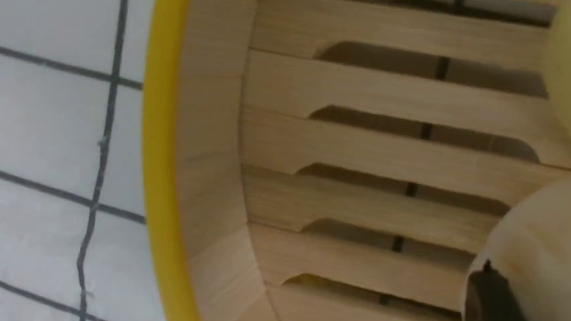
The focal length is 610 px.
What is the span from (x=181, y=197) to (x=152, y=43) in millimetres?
30

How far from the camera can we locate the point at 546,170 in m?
0.13

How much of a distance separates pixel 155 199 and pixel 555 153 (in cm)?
8.3

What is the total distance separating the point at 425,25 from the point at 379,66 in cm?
1.4

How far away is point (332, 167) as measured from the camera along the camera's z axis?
0.15m

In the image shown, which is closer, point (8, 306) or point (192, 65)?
point (192, 65)

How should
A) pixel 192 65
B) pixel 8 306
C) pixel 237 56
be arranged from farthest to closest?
pixel 8 306, pixel 237 56, pixel 192 65

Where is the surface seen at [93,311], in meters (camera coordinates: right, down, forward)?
(-0.063, 0.050, 0.207)

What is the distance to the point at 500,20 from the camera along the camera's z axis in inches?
5.17

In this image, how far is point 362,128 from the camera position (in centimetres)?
14.5

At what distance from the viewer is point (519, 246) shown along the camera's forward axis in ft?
0.38

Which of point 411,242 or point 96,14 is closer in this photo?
point 411,242

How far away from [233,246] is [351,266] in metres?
0.03

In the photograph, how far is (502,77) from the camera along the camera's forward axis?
132 mm

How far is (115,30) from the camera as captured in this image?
0.19m

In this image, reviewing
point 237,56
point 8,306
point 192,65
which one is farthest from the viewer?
point 8,306

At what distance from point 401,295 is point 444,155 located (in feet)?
0.12

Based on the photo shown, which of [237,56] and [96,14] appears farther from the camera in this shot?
[96,14]

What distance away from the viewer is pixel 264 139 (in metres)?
0.15

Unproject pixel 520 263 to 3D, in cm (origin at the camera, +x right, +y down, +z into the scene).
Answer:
(4.4, 1.9, 11.1)

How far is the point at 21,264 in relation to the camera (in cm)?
21.5

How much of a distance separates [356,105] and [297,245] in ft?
0.12

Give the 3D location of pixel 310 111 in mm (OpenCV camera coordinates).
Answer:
(6, -12, 146)
